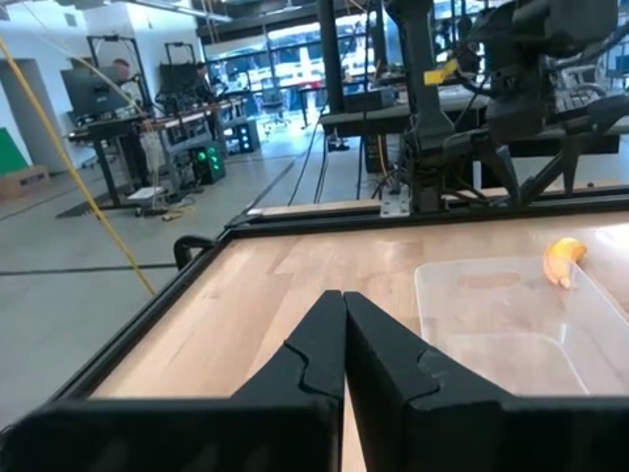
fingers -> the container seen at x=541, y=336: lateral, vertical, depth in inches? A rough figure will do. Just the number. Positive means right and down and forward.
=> 8, 7, 10
